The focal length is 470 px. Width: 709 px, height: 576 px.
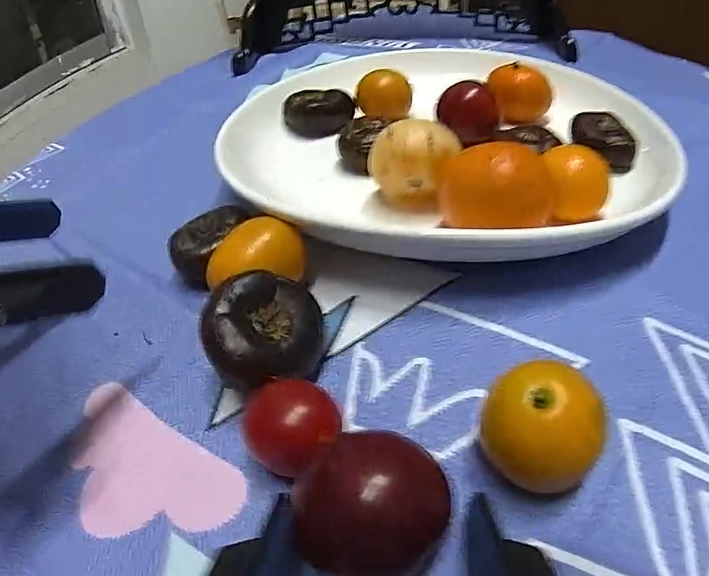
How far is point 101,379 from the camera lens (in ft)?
0.57

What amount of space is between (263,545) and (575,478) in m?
0.08

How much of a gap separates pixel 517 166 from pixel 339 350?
0.09 metres

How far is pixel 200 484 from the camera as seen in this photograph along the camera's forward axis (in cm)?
13.3

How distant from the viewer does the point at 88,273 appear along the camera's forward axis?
13.3cm

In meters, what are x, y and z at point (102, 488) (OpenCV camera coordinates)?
(-0.088, 0.064, 0.134)

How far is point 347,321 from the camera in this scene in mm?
178

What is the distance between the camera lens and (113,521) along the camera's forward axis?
12.5cm

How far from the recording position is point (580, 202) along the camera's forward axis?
7.11 inches

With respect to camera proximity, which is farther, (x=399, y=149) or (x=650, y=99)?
(x=650, y=99)

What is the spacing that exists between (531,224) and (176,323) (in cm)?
14.7

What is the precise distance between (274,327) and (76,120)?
4.441 ft

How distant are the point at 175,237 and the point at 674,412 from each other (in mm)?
213

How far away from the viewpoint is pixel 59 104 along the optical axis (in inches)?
42.39

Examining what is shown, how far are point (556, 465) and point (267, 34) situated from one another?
1.962 ft

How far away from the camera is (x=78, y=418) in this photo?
6.27 inches

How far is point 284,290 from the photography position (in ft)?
0.52

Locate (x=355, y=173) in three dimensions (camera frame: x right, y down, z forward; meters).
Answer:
(0.000, -0.061, 0.248)

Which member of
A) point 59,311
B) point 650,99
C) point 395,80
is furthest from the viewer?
point 650,99

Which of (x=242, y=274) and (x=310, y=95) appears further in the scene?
(x=310, y=95)

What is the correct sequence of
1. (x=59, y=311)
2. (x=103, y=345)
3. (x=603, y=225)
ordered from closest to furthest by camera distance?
(x=59, y=311) → (x=603, y=225) → (x=103, y=345)

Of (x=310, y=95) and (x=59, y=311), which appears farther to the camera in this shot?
(x=310, y=95)

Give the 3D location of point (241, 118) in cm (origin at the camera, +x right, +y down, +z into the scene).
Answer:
(-6.8, -10.5, 26.9)
